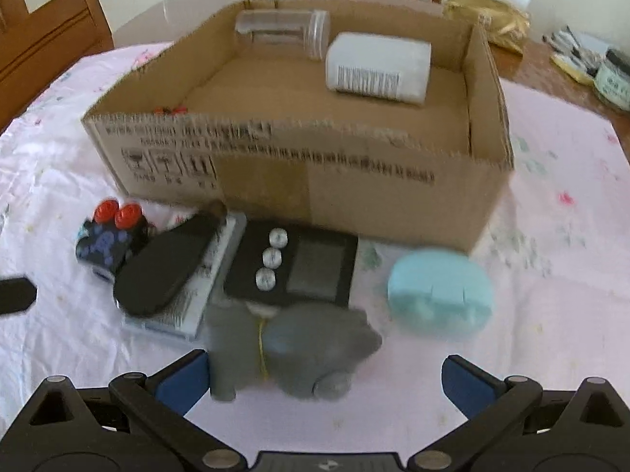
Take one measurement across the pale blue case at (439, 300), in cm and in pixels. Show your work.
Actual size ≈ 4.6 cm
Edges: (437, 334), (444, 249)
Apparent size = √((444 - 437)² + (334 - 249)²) = 85 px
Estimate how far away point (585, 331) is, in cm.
18.4
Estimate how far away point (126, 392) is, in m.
0.076
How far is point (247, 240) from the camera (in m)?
0.207
